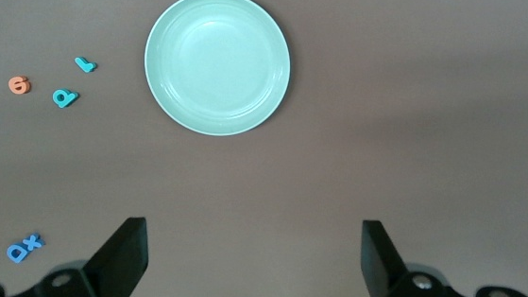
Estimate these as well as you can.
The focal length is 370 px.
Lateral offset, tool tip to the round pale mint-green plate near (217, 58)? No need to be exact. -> Roughly 0.08 metres to the left for the round pale mint-green plate.
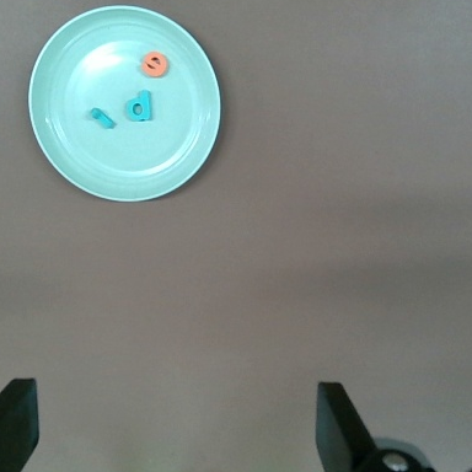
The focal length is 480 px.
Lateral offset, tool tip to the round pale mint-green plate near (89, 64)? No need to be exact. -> Roughly 0.12 metres to the left for the round pale mint-green plate.
